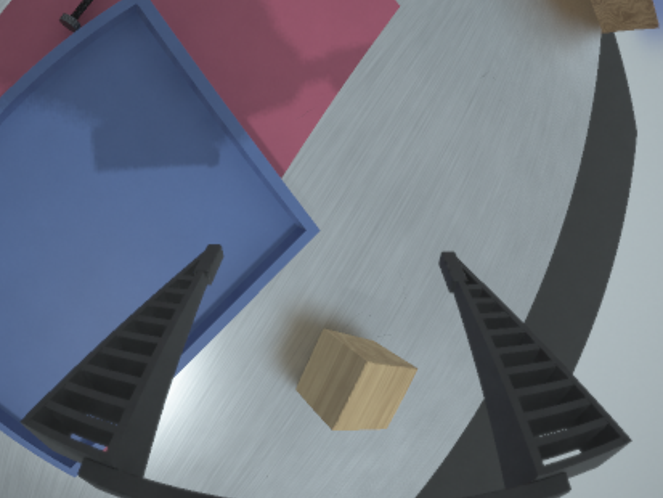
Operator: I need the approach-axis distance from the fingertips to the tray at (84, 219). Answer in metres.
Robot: 0.017
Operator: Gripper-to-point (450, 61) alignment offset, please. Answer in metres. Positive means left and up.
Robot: [-0.110, 0.066]
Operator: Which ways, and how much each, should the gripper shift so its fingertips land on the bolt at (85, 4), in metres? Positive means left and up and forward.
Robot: [0.137, 0.121, 0.054]
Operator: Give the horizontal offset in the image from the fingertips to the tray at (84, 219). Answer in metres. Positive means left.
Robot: 0.136
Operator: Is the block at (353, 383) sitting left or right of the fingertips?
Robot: right
